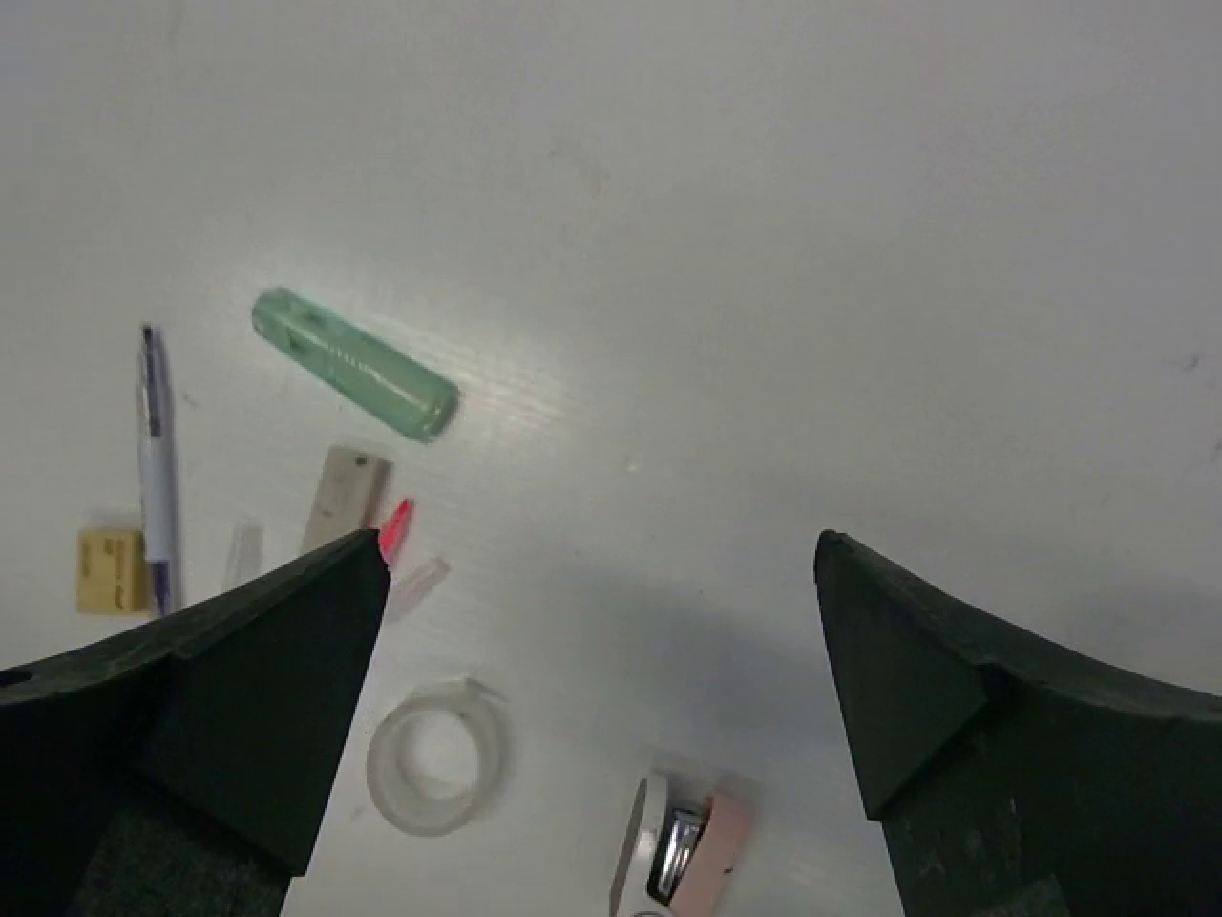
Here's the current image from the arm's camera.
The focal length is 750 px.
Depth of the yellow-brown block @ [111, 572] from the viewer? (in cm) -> It's 28.6 cm away.
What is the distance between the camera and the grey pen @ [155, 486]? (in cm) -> About 29.3 cm from the camera.
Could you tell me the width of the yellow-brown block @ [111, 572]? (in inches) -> About 1.0 in across.
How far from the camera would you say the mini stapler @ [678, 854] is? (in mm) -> Looks like 279 mm.
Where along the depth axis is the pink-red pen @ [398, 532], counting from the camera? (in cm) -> The depth is 29.7 cm.
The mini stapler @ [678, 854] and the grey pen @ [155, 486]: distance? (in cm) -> Straight line: 24.8 cm.
